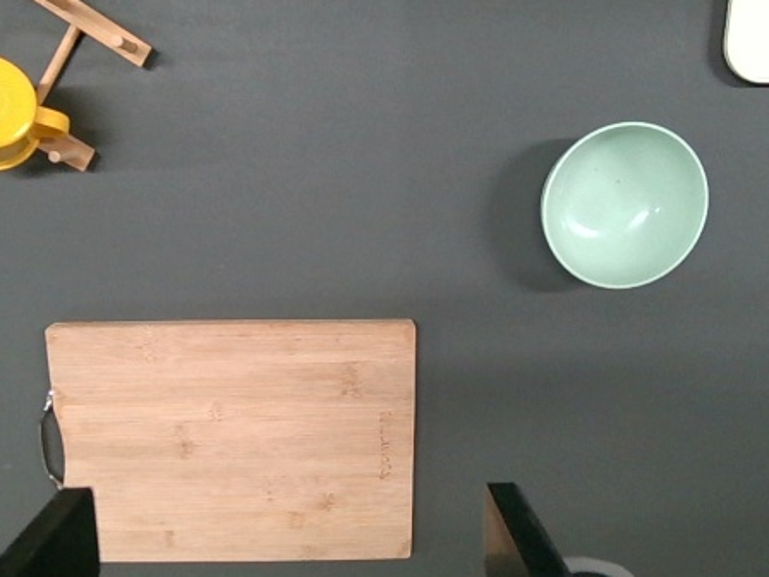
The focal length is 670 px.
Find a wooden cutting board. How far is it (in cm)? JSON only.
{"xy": [224, 440], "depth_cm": 61.6}
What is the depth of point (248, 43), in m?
0.554
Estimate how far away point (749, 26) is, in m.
0.550
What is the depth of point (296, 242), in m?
0.591
